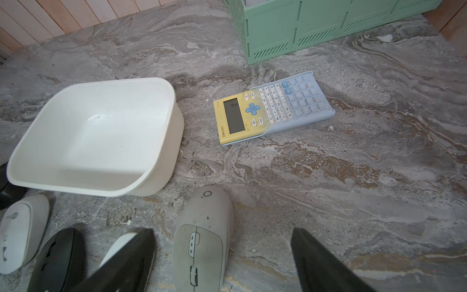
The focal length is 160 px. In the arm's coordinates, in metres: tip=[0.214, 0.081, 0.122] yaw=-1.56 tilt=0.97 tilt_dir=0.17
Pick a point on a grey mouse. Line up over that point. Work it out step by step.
Grey mouse: pixel (205, 226)
Where the gripper would land: (246, 237)
Gap right in the picture ≈ -0.041 m
Gap up in the picture ≈ 0.009 m
Picture right, in the arm's axes = (cos(yaw), sin(yaw)) = (cos(-1.56), sin(-1.56)) = (0.011, -1.000)
Picture up, in the arm's axes = (-sin(yaw), cos(yaw)) = (1.000, 0.011)
Move = gap right × picture right + gap up × picture up = -0.041 × (0.011, -1.000) + 0.009 × (1.000, 0.011) = (0.009, 0.041) m
Target = tip + move = (0.214, 0.081) + (0.009, 0.041) = (0.223, 0.122) m
Distance to move = √(0.009² + 0.041²) = 0.042 m
Lined up already (within 0.02 m)? 0.042 ≥ 0.02, so no
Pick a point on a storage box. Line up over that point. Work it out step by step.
Storage box: pixel (279, 26)
Where the gripper would land: (246, 237)
Gap right in the picture ≈ 0.075 m
Gap up in the picture ≈ 0.281 m
Picture right, in the arm's axes = (cos(yaw), sin(yaw)) = (cos(-1.56), sin(-1.56)) = (0.011, -1.000)
Picture up, in the arm's axes = (-sin(yaw), cos(yaw)) = (1.000, 0.011)
Move = gap right × picture right + gap up × picture up = 0.075 × (0.011, -1.000) + 0.281 × (1.000, 0.011) = (0.282, -0.072) m
Target = tip + move = (0.214, 0.081) + (0.282, -0.072) = (0.496, 0.009) m
Distance to move = √(0.282² + (-0.072)²) = 0.291 m
Lined up already (within 0.02 m)? 0.291 ≥ 0.02, so no
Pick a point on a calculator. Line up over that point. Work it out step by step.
Calculator: pixel (287, 104)
Where the gripper would land: (246, 237)
Gap right in the picture ≈ 0.072 m
Gap up in the picture ≈ 0.165 m
Picture right, in the arm's axes = (cos(yaw), sin(yaw)) = (cos(-1.56), sin(-1.56)) = (0.011, -1.000)
Picture up, in the arm's axes = (-sin(yaw), cos(yaw)) = (1.000, 0.011)
Move = gap right × picture right + gap up × picture up = 0.072 × (0.011, -1.000) + 0.165 × (1.000, 0.011) = (0.166, -0.070) m
Target = tip + move = (0.214, 0.081) + (0.166, -0.070) = (0.380, 0.011) m
Distance to move = √(0.166² + (-0.070)²) = 0.180 m
Lined up already (within 0.02 m)? 0.180 ≥ 0.02, so no
